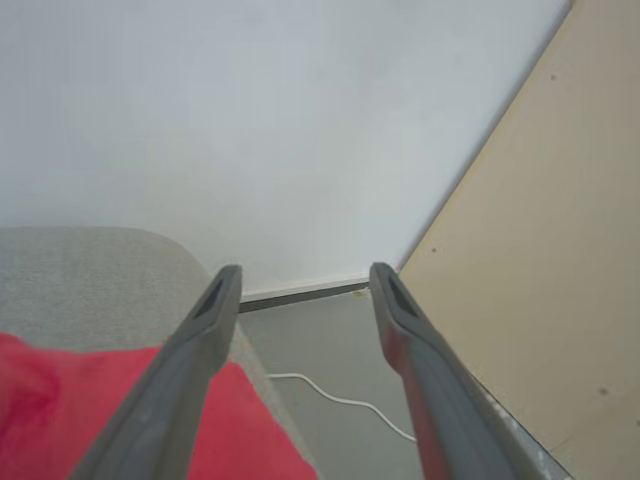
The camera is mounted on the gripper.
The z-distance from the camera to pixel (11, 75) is 34.3 cm.
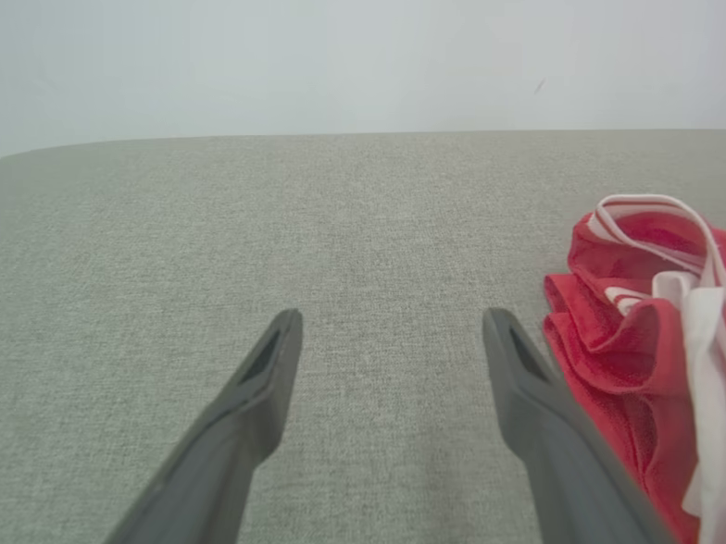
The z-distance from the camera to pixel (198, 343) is 19.5 cm.
